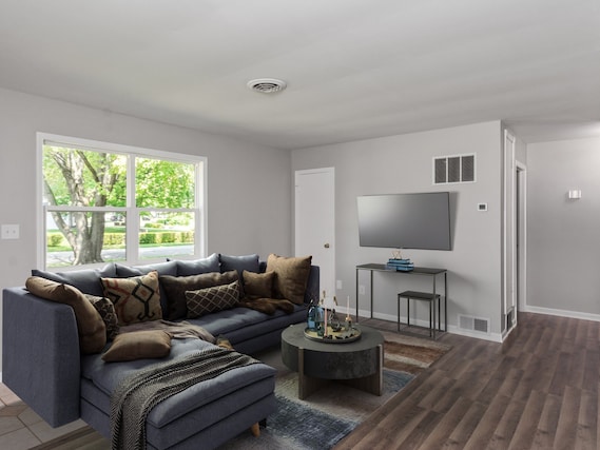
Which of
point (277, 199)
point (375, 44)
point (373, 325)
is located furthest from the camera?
point (277, 199)

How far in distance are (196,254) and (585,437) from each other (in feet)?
13.3

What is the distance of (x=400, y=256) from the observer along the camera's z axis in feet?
17.2

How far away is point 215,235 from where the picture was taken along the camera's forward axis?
519cm

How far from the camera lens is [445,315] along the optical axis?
4.92 metres

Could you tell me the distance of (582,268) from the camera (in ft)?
18.1

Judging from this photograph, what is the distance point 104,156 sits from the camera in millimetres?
4187

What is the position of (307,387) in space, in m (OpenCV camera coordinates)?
(0.05, 1.24, 3.06)

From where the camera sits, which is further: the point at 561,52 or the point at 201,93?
the point at 201,93

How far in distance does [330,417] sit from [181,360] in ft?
3.63

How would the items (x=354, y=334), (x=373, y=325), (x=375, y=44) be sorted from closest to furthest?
(x=375, y=44)
(x=354, y=334)
(x=373, y=325)

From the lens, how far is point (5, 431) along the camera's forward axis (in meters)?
2.53

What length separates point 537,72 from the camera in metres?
3.11

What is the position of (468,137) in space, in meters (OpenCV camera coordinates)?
(1.98, -1.03, 4.79)

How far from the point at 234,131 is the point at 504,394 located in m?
3.94

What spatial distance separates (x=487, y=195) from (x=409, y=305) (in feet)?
5.50

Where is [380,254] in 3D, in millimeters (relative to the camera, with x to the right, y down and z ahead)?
(1084, 401, 5500)

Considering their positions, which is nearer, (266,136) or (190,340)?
(190,340)

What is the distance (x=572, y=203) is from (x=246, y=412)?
17.3ft

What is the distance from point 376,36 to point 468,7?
0.53m

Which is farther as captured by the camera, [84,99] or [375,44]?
[84,99]

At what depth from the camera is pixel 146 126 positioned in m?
4.44

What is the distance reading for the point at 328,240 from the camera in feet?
19.9
